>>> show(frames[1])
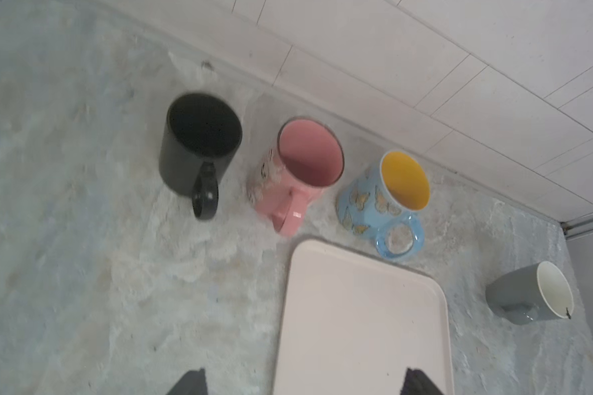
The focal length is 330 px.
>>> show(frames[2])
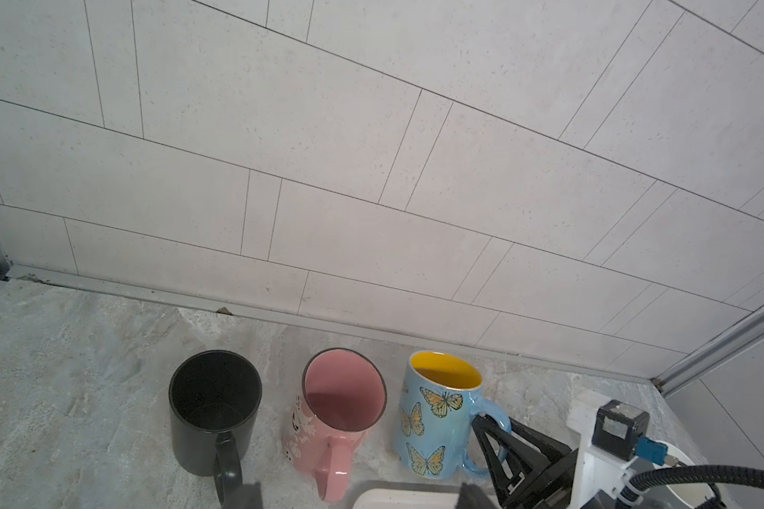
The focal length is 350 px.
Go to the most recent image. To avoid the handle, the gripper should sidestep right.
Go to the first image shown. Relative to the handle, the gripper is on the left.
